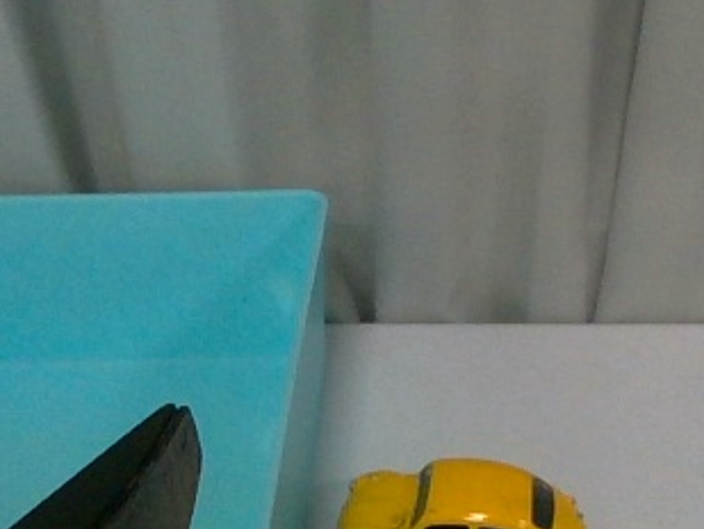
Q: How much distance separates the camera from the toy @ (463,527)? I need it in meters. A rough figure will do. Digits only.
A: 0.36
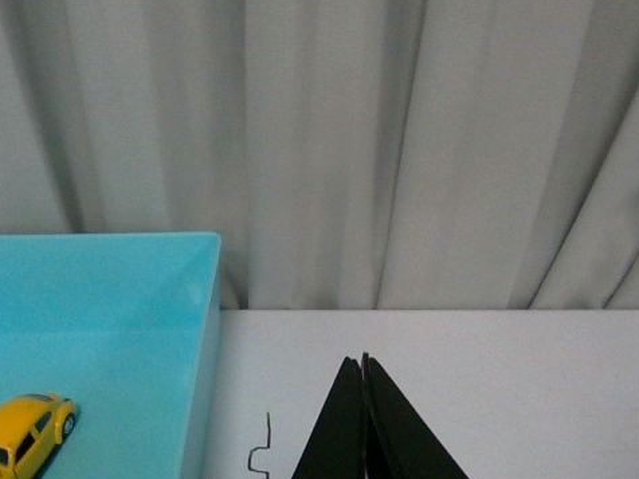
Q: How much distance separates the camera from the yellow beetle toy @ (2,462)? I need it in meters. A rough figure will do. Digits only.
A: 0.32
